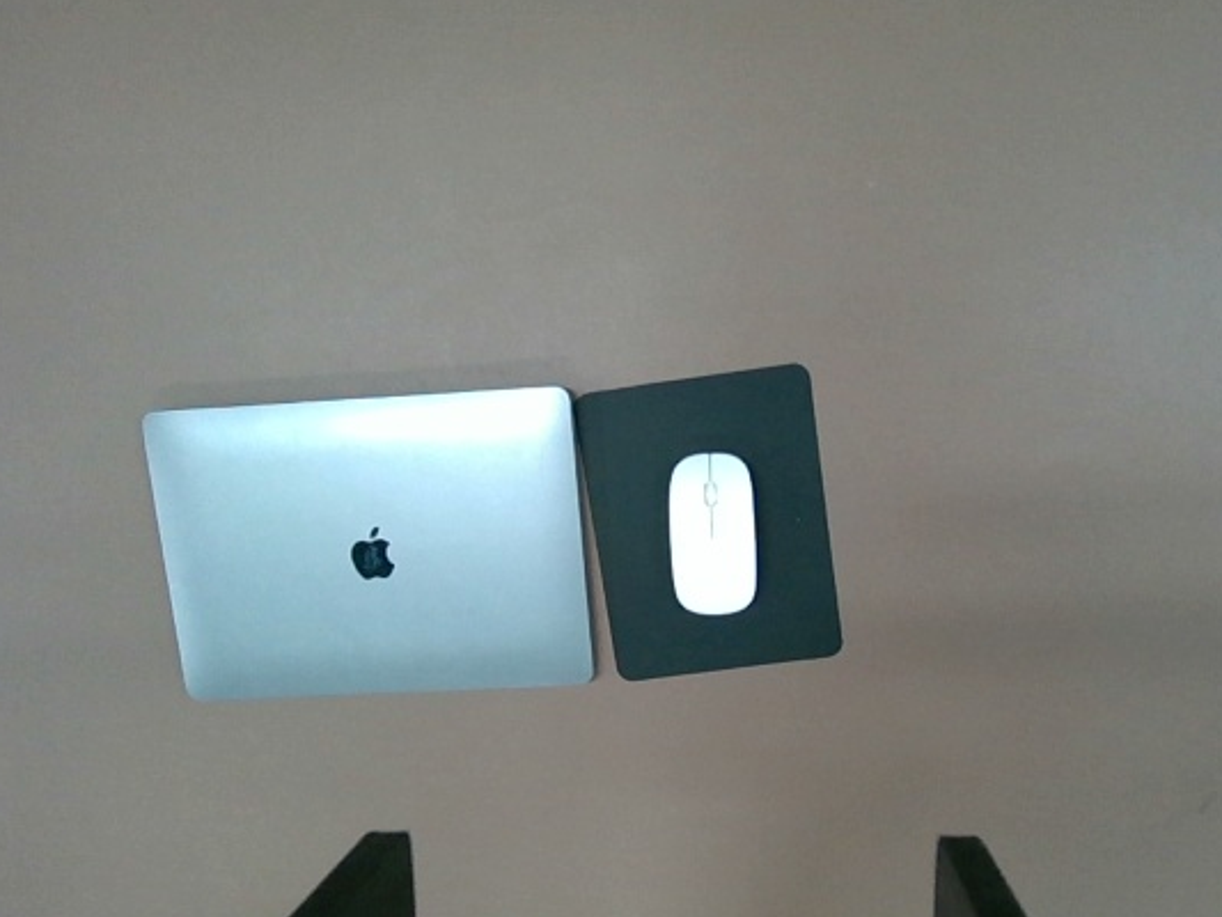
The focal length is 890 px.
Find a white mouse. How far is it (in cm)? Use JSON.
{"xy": [714, 542], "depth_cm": 61.1}
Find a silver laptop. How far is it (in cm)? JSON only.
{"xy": [363, 546], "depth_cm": 63.0}
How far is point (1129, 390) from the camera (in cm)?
60.8
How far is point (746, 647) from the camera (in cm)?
64.3
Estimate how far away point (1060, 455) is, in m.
0.616
